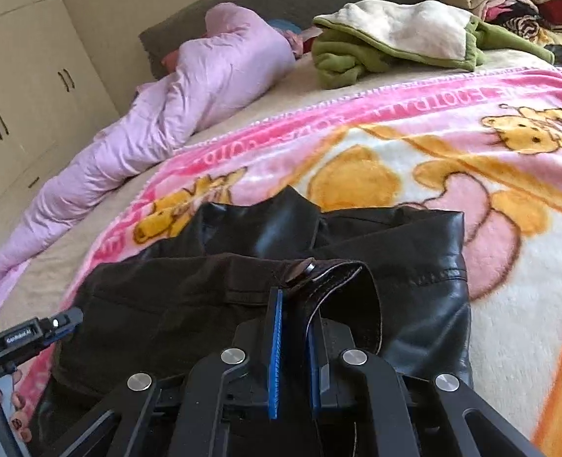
What's the distance from my viewpoint to the green-and-cream garment at (x=393, y=39)?
65.3 cm

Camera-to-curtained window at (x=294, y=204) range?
Not in view

Is there a pink blanket in view? (Y/N)
Y

Guess how far the lilac duvet at (x=196, y=97) is from the lens.
80.2 cm

